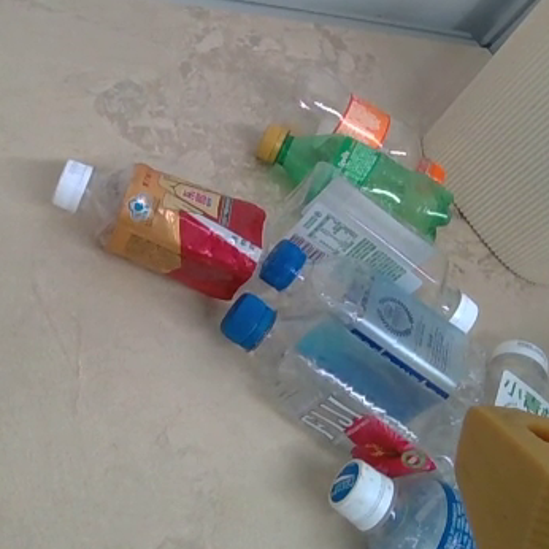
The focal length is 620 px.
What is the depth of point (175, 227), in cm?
36.6
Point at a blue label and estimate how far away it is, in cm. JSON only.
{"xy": [348, 476], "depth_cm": 33.7}
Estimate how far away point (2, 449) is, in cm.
30.3
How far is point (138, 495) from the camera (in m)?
0.318
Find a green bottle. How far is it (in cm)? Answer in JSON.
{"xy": [414, 199], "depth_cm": 48.6}
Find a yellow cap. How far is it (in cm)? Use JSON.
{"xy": [273, 137], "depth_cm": 50.1}
